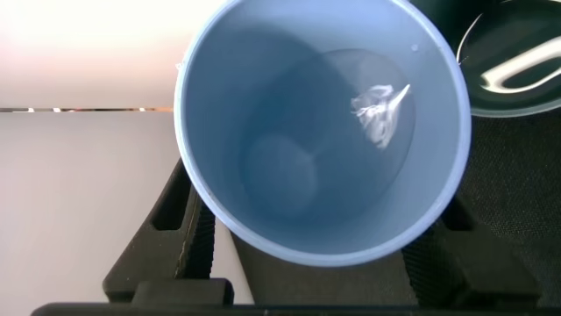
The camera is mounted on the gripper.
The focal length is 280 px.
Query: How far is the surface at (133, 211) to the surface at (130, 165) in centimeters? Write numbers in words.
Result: six centimetres
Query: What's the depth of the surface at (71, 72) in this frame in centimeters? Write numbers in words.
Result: thirty-one centimetres
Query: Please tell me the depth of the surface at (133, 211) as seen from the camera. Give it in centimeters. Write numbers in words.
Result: thirty-two centimetres
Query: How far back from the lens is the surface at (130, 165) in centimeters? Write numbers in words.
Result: thirty-four centimetres
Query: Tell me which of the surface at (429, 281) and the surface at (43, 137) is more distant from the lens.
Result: the surface at (43, 137)
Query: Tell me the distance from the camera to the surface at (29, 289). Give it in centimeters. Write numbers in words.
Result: twenty-seven centimetres
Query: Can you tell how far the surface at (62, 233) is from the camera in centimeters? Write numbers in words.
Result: thirty centimetres
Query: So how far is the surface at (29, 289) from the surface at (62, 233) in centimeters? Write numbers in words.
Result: five centimetres
